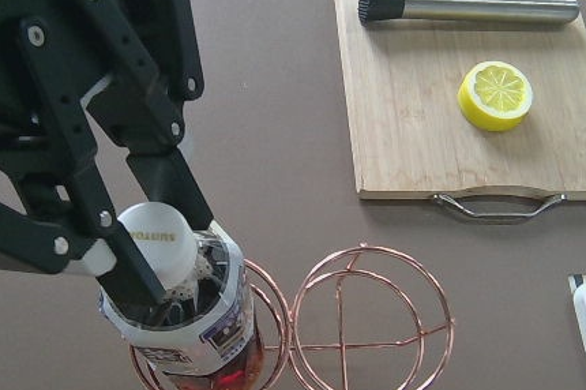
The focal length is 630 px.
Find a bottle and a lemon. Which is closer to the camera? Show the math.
Bottle: pixel (196, 337), depth ≈ 27.0 cm
Lemon: pixel (496, 89), depth ≈ 54.4 cm
Compare the depths: 27.0 < 54.4
Closer: bottle
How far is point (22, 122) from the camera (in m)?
0.148
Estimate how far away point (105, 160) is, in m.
0.514
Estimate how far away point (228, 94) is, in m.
0.551
